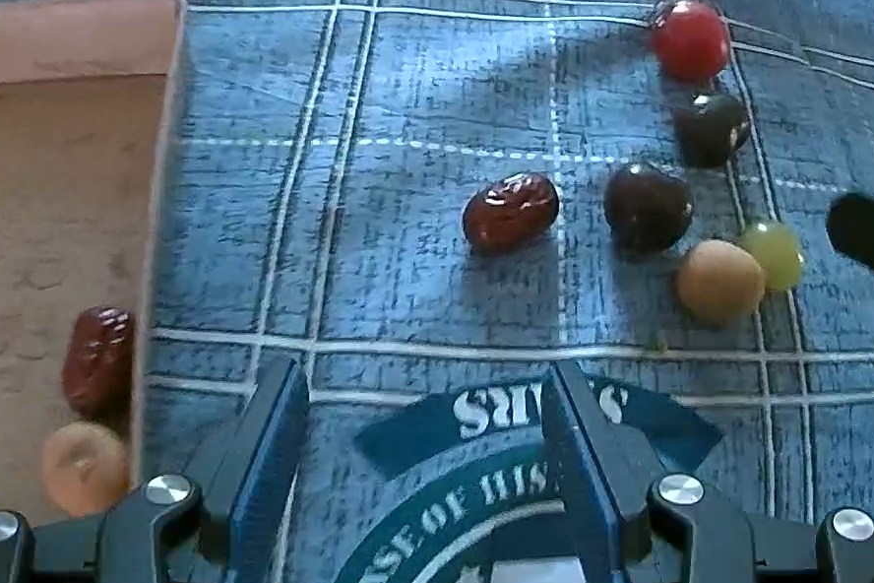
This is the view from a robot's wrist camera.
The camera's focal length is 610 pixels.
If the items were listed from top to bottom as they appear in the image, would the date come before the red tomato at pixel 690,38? no
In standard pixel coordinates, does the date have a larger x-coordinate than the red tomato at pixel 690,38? no
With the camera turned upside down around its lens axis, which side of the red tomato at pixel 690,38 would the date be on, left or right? right
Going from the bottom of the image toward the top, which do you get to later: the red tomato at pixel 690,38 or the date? the red tomato
